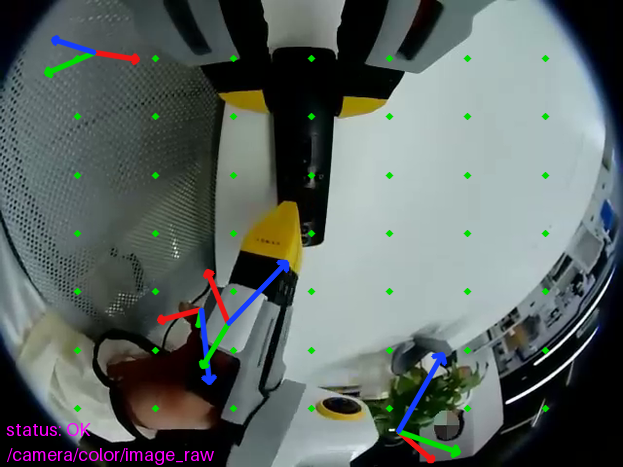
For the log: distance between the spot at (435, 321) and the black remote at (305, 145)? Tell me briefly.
I get 46.4 cm.
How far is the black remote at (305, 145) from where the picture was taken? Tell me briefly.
12.8 cm.
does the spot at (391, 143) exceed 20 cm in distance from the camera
No
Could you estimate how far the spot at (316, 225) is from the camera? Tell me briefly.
16.7 cm, roughly.
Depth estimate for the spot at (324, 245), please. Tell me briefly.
The depth is 19.8 cm.
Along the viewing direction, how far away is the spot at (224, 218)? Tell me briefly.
Maybe 17.7 cm.
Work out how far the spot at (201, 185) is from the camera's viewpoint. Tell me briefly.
Depth: 15.9 cm.
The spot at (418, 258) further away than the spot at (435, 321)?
No
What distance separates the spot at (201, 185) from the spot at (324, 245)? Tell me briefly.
Around 12.6 cm.
